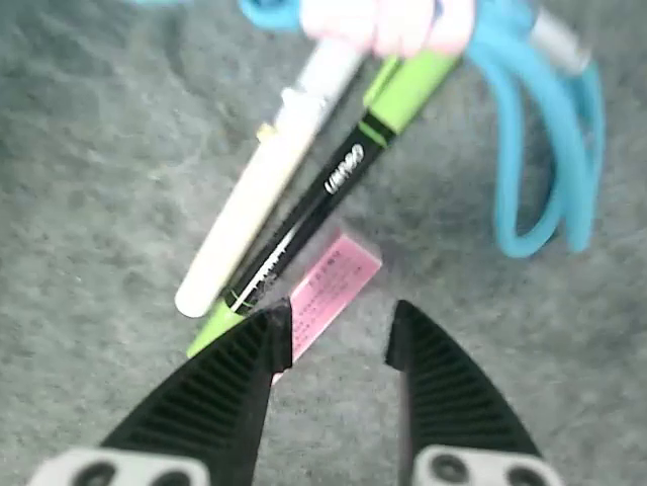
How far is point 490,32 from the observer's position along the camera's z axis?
0.302 feet

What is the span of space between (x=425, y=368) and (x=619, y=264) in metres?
0.091

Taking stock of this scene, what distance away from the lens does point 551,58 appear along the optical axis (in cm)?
10.9

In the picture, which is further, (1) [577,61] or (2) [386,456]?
(2) [386,456]

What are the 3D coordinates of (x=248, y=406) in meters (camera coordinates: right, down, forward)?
(-0.018, 0.033, 0.093)

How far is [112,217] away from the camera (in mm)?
145

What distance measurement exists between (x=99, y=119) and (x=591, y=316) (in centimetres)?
17.0

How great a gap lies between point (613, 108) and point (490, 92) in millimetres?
37

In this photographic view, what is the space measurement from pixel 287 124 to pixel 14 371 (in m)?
0.134

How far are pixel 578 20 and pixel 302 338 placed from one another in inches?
4.83

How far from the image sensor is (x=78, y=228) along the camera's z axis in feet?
0.481

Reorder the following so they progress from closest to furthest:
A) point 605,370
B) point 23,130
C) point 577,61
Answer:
point 577,61
point 23,130
point 605,370

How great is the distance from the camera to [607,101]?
0.447ft

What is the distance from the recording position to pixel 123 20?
12.8 centimetres

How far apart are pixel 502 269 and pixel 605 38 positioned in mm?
74

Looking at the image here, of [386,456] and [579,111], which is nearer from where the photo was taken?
[579,111]

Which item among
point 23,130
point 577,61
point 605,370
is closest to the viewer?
point 577,61

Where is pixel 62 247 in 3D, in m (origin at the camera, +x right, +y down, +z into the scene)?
(-0.088, 0.001, 0.149)

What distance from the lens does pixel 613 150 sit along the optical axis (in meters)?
0.141

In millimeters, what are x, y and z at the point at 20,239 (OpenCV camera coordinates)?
(-101, -1, 148)

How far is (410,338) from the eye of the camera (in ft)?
0.374

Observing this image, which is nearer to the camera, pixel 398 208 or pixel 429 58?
pixel 429 58

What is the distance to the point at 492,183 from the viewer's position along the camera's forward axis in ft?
0.469
